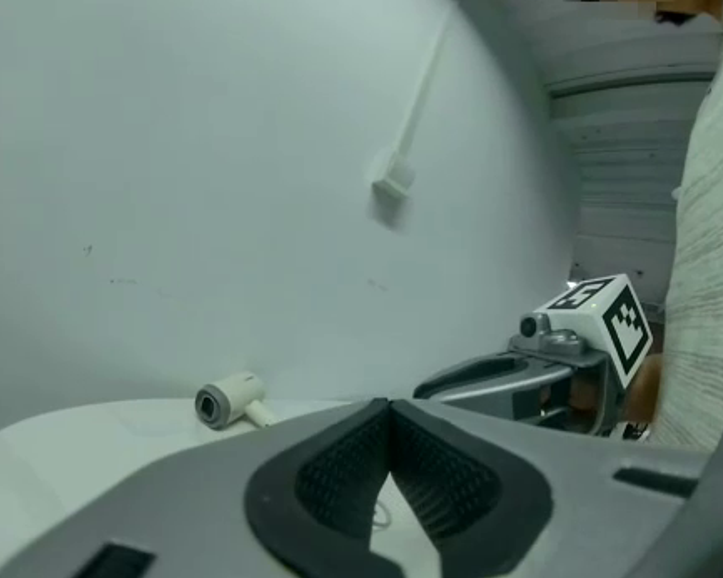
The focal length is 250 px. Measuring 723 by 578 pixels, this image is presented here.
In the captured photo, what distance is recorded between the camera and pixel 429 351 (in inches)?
31.54

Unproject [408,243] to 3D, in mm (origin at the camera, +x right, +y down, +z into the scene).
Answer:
(126, -126, 668)

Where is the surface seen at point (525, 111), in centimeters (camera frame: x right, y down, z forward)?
(79.8, -89.6, 93.7)

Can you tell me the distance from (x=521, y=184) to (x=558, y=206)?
2.191ft

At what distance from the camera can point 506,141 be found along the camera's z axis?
2.851 ft

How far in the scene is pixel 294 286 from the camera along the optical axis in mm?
521

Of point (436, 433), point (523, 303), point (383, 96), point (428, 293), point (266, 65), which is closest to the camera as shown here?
point (436, 433)

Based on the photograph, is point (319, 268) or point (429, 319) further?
point (429, 319)

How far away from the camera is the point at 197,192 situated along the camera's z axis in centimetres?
39.2

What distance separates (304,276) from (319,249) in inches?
2.57

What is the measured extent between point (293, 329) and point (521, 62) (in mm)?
1632

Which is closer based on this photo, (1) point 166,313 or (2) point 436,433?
(2) point 436,433

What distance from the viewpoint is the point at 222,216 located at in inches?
16.67

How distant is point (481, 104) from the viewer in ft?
2.439

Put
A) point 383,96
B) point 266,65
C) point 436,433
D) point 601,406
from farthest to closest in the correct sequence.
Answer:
point 383,96 > point 266,65 > point 601,406 > point 436,433

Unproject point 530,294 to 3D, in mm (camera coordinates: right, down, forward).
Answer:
(947, 38, 1238)

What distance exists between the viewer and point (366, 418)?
0.296 feet

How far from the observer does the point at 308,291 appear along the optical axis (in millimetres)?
539

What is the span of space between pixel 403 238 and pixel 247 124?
44.6 centimetres

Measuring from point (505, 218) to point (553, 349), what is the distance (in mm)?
974

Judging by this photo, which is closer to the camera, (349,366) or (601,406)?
(601,406)

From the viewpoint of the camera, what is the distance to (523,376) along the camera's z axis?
0.450 feet

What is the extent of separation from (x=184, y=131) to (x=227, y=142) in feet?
0.265
